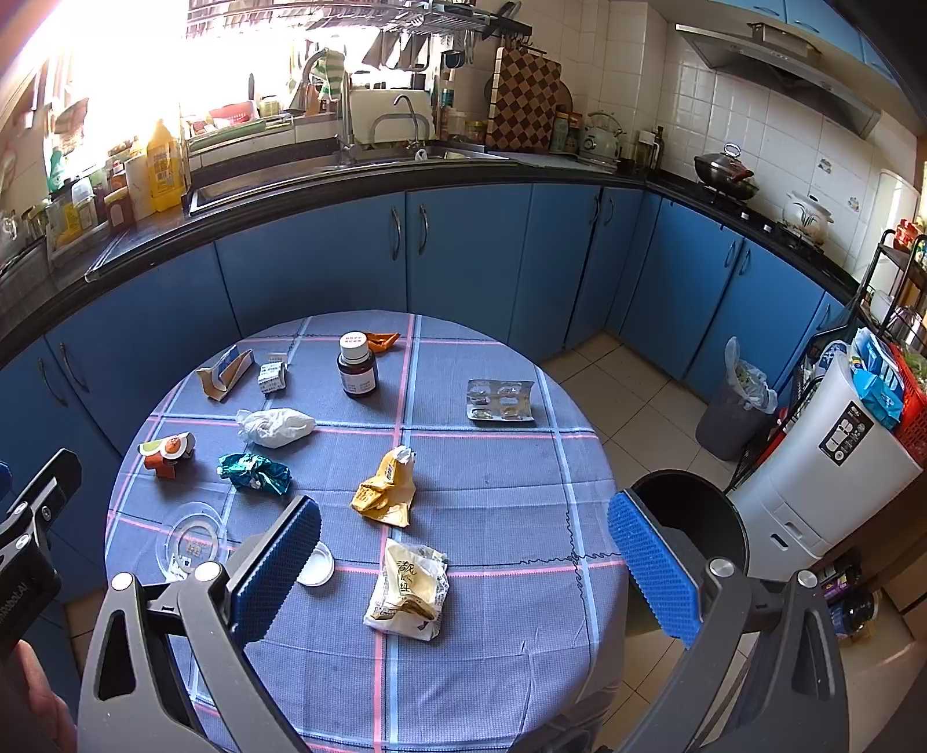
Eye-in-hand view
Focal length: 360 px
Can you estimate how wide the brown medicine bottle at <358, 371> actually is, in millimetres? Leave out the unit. 43
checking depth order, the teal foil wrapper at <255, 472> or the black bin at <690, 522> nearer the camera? teal foil wrapper
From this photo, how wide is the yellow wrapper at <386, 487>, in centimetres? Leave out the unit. 4.6
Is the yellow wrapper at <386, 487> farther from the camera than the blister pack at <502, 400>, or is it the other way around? blister pack
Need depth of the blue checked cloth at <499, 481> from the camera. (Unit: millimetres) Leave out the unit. 335
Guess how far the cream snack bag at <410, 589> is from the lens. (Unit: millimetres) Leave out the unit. 224
